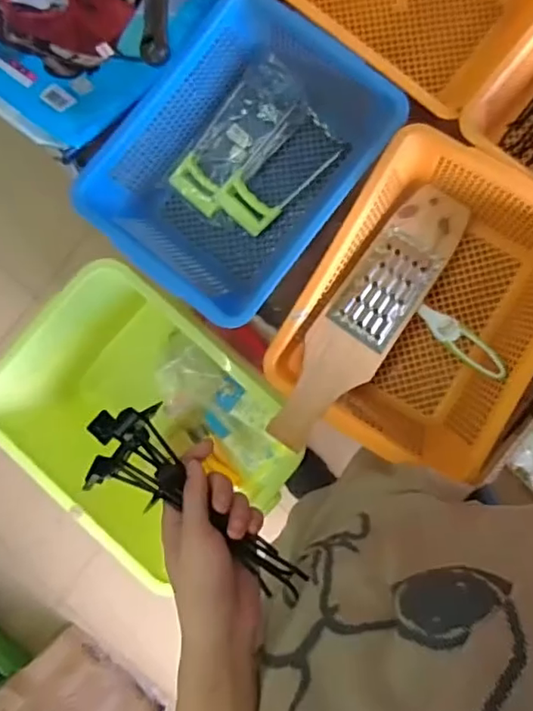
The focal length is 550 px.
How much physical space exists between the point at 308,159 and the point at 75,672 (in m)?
1.484

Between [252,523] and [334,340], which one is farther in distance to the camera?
[334,340]

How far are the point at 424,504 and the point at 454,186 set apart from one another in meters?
0.400

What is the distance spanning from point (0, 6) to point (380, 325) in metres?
0.715

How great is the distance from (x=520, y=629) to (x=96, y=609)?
1751 mm

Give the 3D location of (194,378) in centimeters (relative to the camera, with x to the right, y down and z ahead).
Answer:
(-13.6, 3.9, 112.0)

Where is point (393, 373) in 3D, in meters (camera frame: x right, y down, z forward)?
(0.185, 0.024, 0.782)

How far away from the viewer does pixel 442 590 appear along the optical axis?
1.229 ft

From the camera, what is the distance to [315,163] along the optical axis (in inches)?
31.12

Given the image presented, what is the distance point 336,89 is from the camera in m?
0.723

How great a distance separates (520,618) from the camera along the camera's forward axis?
287 millimetres

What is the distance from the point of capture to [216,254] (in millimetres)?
811

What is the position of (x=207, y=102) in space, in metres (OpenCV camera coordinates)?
(-0.081, -0.359, 0.761)

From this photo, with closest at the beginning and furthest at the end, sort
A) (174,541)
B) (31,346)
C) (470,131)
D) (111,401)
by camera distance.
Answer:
(174,541), (470,131), (31,346), (111,401)

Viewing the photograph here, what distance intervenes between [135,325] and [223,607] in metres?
0.886

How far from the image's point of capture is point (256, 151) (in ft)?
2.596

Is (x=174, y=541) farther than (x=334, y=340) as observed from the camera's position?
No

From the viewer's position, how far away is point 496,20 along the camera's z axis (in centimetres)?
73.4

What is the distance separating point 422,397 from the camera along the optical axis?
77.2 cm

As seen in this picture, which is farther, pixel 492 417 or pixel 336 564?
pixel 492 417

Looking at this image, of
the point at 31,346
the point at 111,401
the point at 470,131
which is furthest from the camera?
the point at 111,401

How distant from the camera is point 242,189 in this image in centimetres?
76.7

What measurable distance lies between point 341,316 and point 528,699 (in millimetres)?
474
